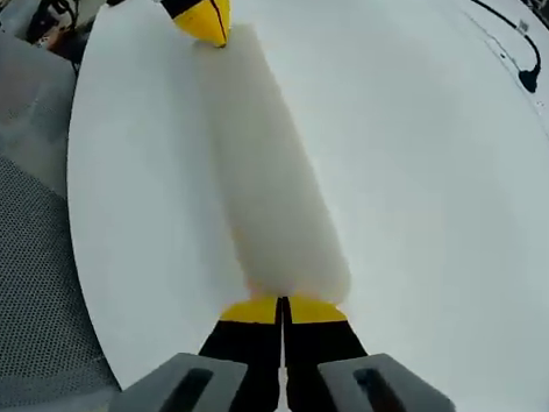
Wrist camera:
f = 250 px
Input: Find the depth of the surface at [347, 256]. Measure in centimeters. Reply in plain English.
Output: Estimated at 16.0 cm.
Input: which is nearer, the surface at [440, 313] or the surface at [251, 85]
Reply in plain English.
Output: The surface at [440, 313] is closer to the camera.
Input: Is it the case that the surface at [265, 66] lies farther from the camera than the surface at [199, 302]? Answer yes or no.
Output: yes
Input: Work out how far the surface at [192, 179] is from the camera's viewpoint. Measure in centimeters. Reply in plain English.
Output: Estimated at 18.1 cm.
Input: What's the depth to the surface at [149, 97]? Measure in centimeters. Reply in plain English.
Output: 20.5 cm or so.
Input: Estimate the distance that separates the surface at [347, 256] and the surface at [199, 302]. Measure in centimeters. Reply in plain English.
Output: I'd say 10.8 cm.
